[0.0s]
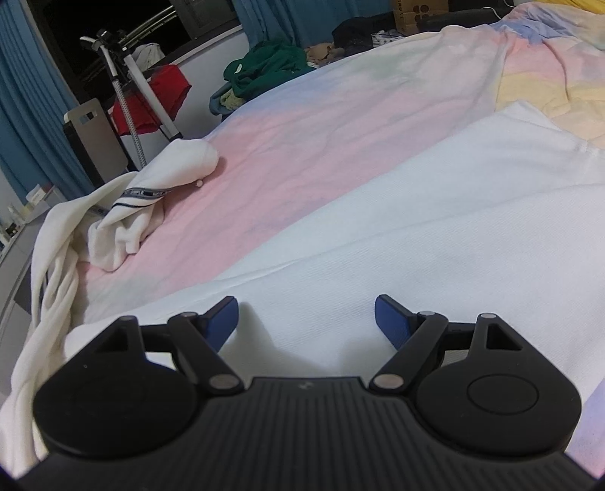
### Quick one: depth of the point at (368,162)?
29.7 cm

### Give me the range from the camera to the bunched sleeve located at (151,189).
34.8 cm

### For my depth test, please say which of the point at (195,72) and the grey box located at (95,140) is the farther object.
The point at (195,72)

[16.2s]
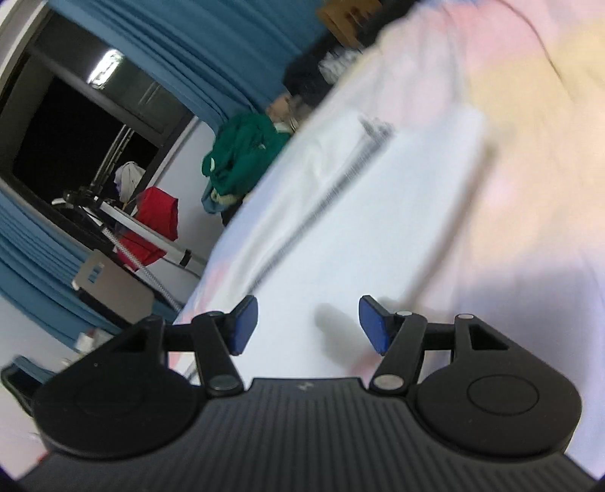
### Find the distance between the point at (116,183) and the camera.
196.3 cm

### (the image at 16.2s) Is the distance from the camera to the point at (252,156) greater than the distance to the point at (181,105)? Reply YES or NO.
NO

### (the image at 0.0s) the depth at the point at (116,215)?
34.2 cm

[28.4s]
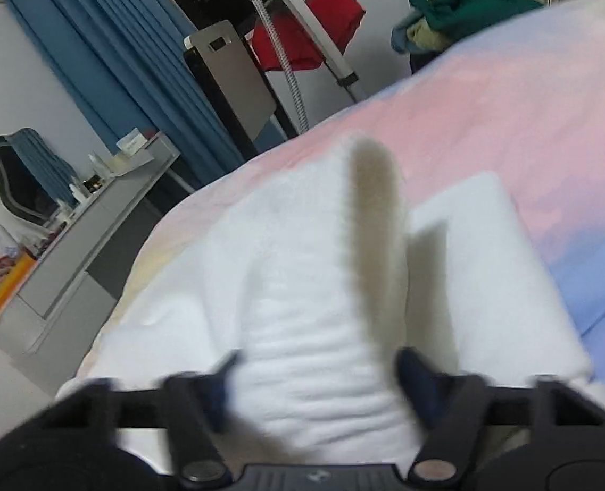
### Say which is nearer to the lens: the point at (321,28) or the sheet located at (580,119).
The sheet located at (580,119)

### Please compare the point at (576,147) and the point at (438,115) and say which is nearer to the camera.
The point at (576,147)

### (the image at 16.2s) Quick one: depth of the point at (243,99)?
150.3 cm

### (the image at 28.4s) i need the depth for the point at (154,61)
179.3 cm

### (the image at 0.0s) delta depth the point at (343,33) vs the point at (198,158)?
78.2 cm

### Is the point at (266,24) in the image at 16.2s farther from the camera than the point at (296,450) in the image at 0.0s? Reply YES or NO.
YES

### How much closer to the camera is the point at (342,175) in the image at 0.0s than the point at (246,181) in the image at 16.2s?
88.5 cm

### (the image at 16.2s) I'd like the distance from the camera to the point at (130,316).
95.5 cm

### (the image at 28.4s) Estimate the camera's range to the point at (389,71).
166.5 cm

